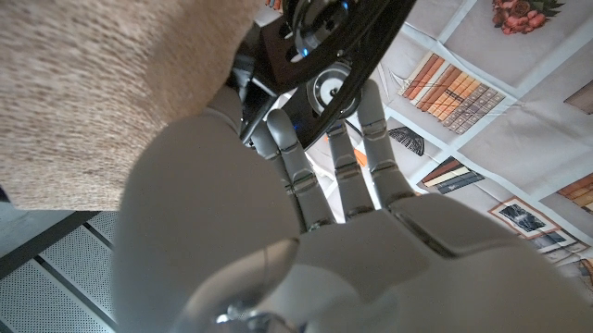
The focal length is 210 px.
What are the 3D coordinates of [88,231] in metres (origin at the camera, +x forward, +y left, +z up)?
(1.110, 1.095, -0.298)

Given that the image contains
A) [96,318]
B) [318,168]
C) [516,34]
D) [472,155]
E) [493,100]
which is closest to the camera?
[516,34]

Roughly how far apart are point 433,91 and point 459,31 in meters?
0.112

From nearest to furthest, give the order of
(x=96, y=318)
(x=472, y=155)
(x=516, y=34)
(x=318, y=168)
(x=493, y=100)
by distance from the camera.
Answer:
1. (x=516, y=34)
2. (x=493, y=100)
3. (x=472, y=155)
4. (x=318, y=168)
5. (x=96, y=318)

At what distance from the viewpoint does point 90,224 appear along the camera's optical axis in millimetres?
1132

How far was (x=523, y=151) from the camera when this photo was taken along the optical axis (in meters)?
0.471

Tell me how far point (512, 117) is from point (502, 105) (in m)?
0.032

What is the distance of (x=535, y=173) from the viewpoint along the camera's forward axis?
1.581ft

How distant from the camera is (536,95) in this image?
0.419 meters

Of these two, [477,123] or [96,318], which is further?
[96,318]

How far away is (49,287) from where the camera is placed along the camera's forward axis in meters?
0.958

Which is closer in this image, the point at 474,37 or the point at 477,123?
the point at 474,37

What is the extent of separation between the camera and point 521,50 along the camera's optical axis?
15.69 inches

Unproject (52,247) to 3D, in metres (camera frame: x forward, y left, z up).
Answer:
(1.036, 1.202, -0.351)

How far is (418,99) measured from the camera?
0.519 m

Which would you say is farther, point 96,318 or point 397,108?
point 96,318

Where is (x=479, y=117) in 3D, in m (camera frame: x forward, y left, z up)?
(0.479, -0.435, 0.116)

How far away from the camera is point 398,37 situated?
474 millimetres

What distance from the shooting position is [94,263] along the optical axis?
1048 mm

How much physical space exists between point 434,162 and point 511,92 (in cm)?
20.3

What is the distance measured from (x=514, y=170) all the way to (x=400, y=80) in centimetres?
33.7

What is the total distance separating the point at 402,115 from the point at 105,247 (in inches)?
58.58

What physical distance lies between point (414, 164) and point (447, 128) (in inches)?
4.78
